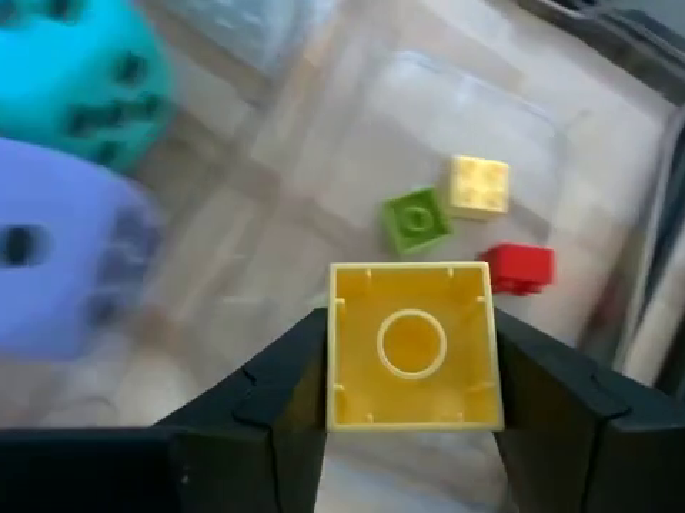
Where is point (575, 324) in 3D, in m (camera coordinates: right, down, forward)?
(0.145, 0.042, 0.281)

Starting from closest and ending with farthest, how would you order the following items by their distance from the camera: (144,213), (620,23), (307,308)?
(144,213), (307,308), (620,23)

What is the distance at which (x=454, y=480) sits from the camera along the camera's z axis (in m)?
0.25

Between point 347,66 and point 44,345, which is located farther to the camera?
point 347,66

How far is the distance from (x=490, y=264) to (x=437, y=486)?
0.420 ft

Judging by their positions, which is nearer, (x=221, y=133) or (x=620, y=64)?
(x=221, y=133)

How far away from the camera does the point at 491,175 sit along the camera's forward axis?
0.27 metres

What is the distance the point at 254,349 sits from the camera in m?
0.26

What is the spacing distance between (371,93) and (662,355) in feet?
0.81

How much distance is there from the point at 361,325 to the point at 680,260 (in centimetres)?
29.6

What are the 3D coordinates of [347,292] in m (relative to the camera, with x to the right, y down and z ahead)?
(0.001, 0.008, 0.097)

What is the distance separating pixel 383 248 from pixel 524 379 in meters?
0.20

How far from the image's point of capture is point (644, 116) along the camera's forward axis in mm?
318

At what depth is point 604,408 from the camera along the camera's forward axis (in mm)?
59

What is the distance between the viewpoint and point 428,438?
0.842ft

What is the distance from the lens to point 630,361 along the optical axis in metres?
0.27

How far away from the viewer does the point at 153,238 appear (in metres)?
0.24
